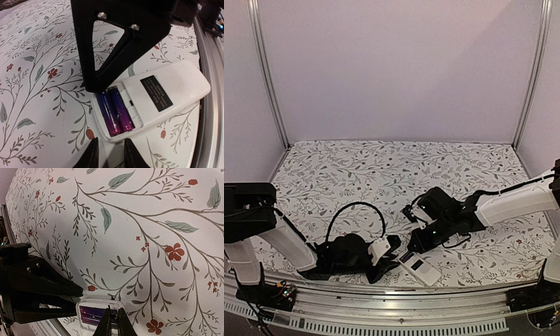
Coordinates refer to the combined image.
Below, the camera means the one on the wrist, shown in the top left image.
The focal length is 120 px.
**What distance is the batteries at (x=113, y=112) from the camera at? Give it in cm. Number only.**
10.0

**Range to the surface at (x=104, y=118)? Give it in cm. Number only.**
9.8

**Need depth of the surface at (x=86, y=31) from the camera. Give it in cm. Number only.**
6.5

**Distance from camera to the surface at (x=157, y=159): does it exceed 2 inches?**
yes

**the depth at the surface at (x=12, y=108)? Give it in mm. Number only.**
112

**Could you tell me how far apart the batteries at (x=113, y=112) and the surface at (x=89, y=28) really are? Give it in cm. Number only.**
6.9

